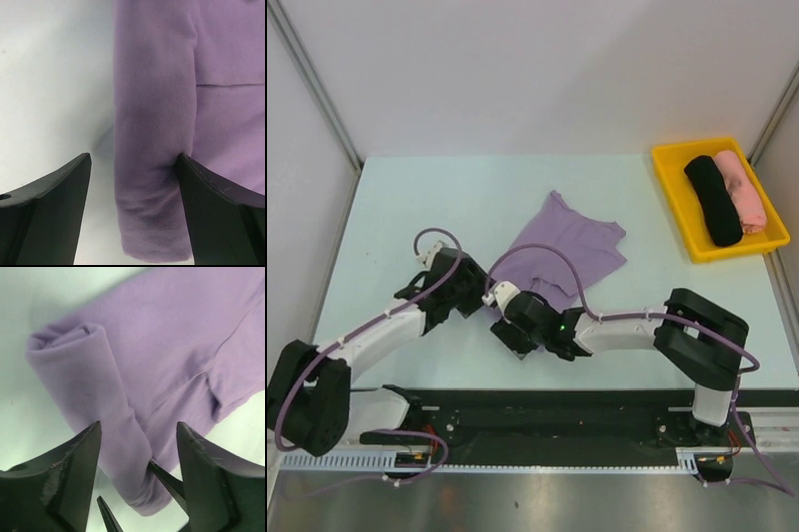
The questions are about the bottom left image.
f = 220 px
### Estimate depth: the point at (x=181, y=376).
9.2 inches

### distance camera the point at (x=3, y=376)
5.8 inches

### From the camera's viewpoint, is the point at (x=132, y=468) closer in than the roll located at (x=81, y=372)? True or false?
False

